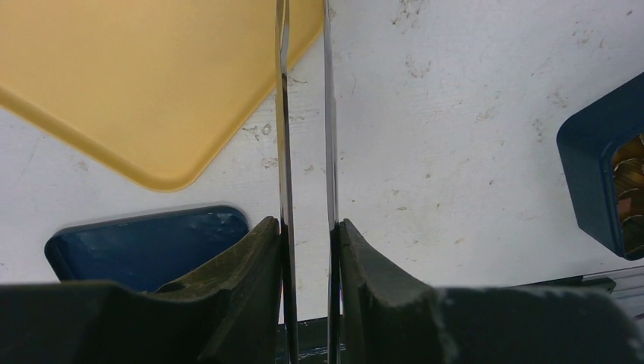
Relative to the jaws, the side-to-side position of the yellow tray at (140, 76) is 13.4 cm left.
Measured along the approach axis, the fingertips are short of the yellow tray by 13.9 cm.
